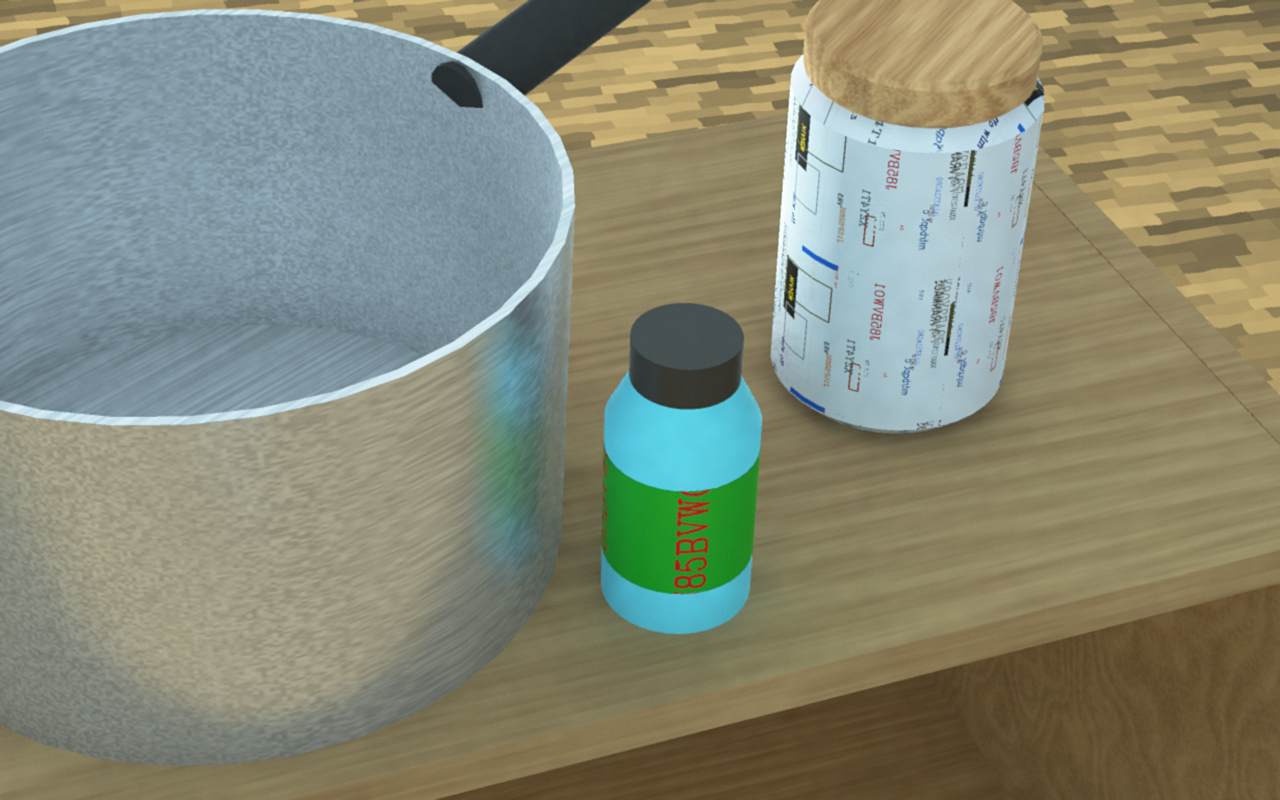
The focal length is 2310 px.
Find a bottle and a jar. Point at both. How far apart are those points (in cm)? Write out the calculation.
Bottle: pixel (680, 473), depth ~ 60.8 cm
Jar: pixel (905, 207), depth ~ 66.0 cm
Offset in the image plane ~ 9.9 cm
Depth offset = 66.0 - 60.8 = 5.2 cm
Distance = sqrt(offset in the image plane**2 + depth offset**2) = sqrt(9.9**2 + 5.2**2) = 11.2 cm
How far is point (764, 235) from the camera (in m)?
0.80
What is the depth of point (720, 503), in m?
0.62
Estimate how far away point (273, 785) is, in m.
0.59
